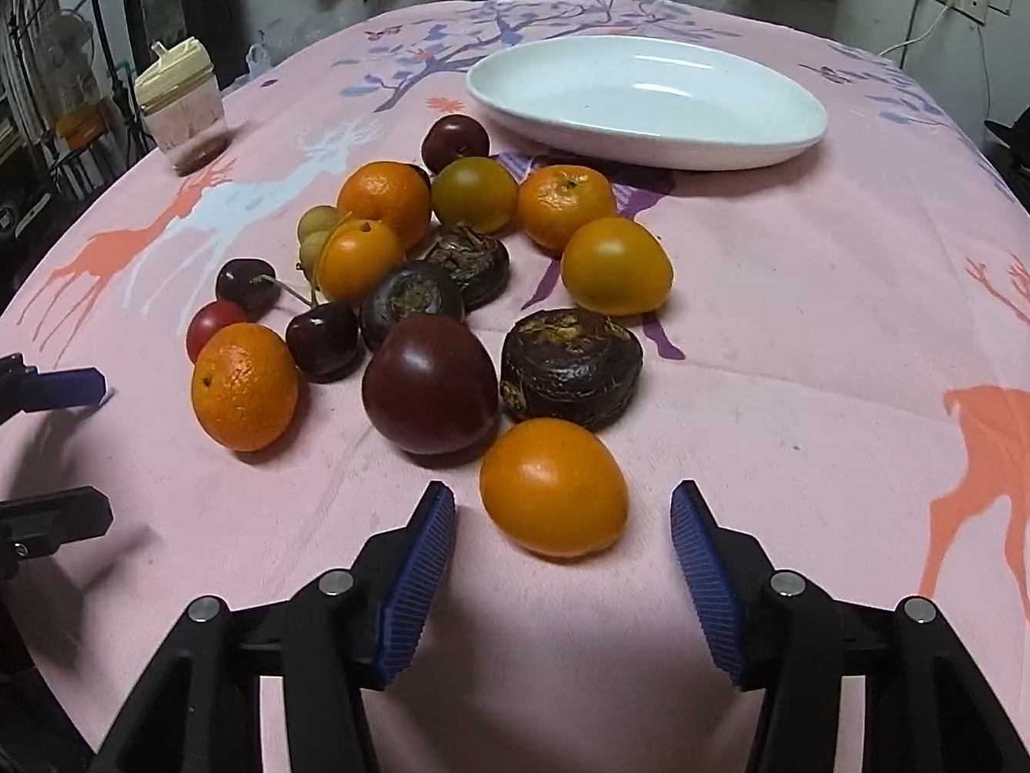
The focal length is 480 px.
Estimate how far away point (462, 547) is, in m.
0.124
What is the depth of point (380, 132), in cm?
30.2
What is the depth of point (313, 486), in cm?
13.5
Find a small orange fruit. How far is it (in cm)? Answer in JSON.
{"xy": [554, 488], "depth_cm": 10.9}
